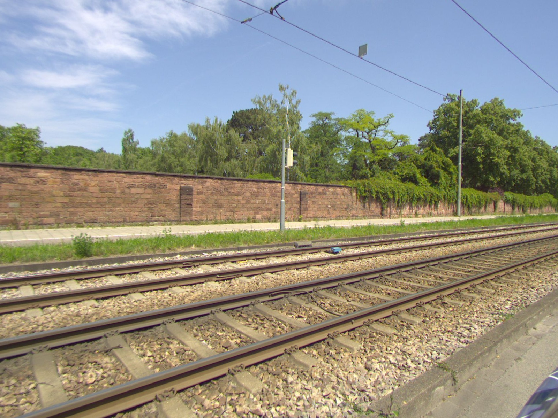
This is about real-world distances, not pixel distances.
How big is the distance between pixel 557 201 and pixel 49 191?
273ft

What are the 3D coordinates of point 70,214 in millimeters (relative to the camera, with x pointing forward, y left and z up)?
(12071, 7228, -166)

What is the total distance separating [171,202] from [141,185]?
1.37 m

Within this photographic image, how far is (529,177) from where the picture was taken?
193ft

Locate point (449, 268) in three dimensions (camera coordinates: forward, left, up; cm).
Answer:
(827, -407, -136)

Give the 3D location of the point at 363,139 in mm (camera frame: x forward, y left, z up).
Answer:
(47397, -11663, 9235)

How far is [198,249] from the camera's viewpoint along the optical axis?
8774 millimetres

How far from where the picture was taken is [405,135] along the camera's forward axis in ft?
140

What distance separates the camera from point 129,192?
13.2 m

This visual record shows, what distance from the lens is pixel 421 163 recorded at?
101ft

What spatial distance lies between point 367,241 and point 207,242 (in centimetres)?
558

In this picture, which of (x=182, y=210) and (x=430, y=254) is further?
(x=182, y=210)

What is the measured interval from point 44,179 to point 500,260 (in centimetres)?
1418

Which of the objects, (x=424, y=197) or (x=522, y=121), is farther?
(x=522, y=121)

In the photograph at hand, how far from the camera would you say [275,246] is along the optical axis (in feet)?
33.5

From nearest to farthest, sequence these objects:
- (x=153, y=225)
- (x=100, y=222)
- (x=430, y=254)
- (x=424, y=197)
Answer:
(x=430, y=254)
(x=100, y=222)
(x=153, y=225)
(x=424, y=197)

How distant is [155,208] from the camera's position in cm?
1392

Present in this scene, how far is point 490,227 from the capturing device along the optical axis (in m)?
21.0

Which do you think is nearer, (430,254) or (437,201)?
(430,254)

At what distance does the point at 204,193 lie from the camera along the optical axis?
15282 millimetres

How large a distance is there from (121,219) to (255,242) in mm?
6173

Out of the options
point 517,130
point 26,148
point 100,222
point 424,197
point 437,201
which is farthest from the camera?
point 26,148

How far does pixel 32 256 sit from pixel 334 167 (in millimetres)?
56794
